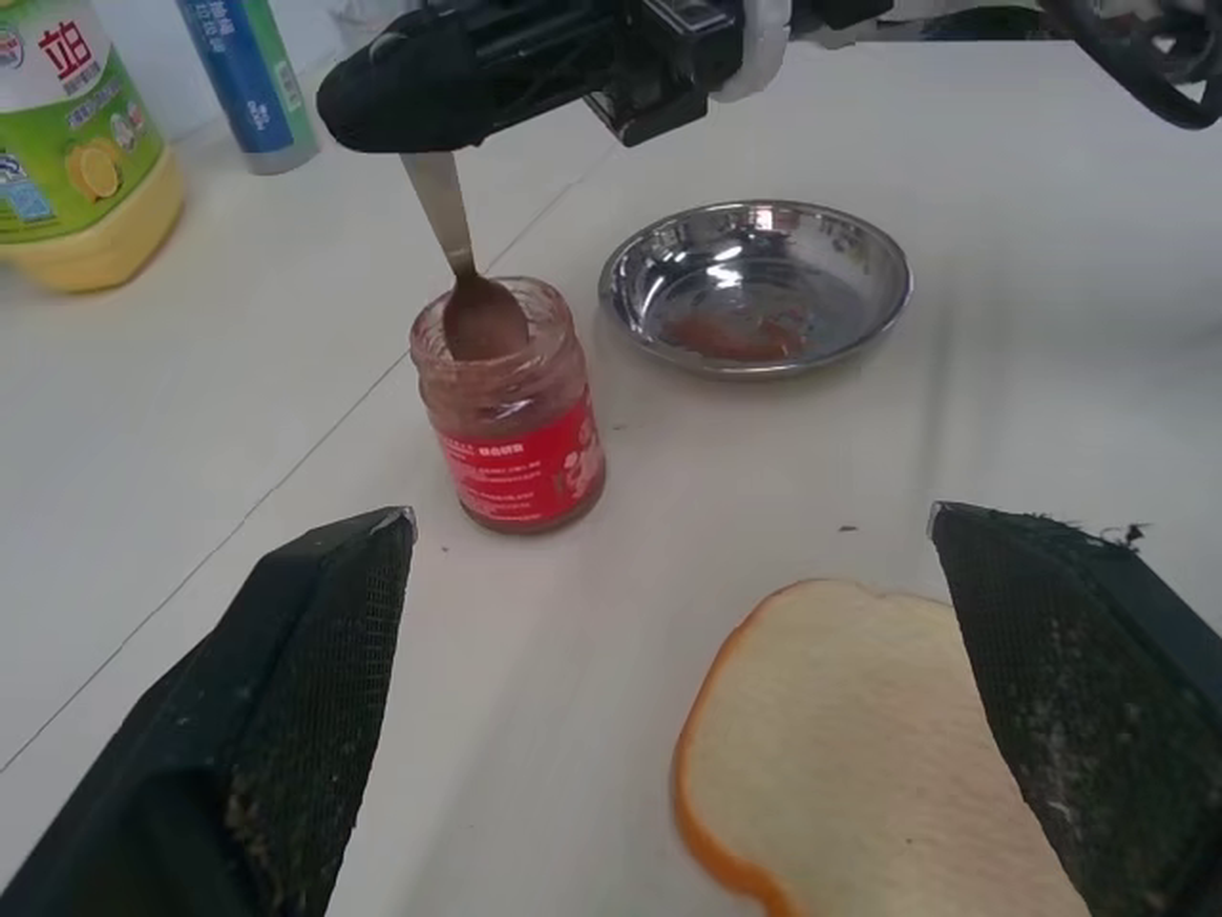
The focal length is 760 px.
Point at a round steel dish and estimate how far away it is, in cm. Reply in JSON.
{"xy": [745, 287], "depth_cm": 36.7}
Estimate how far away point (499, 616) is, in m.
0.252
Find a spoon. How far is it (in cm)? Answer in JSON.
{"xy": [485, 325], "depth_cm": 23.5}
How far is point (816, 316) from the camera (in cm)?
34.3
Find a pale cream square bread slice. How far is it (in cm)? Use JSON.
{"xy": [846, 788], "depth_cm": 18.8}
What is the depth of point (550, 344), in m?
0.236
